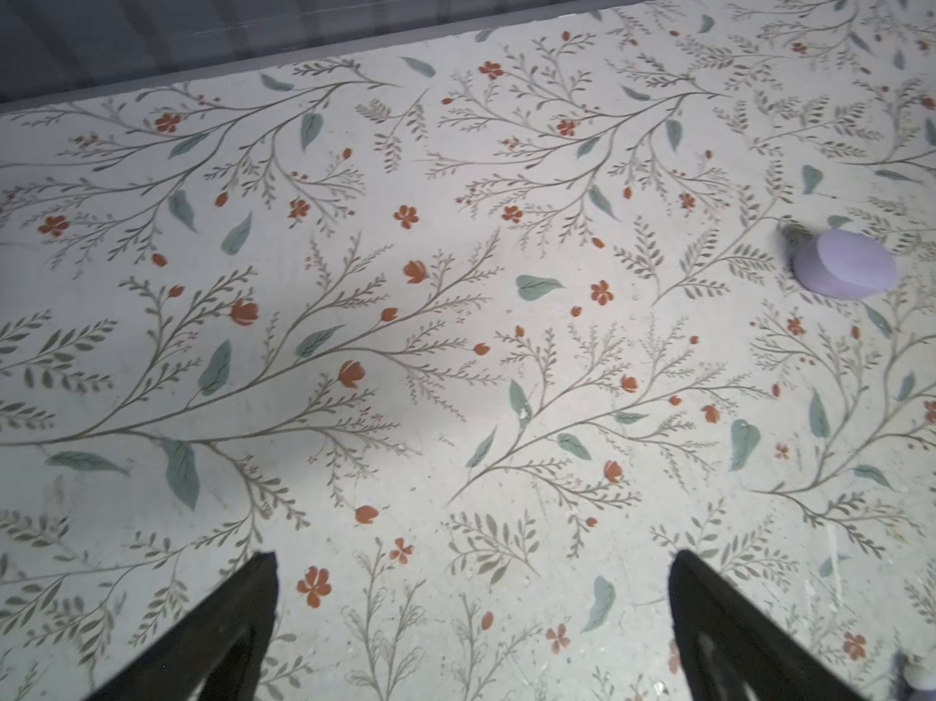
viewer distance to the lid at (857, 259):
27.4 cm.
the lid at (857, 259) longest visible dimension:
5.9 cm.
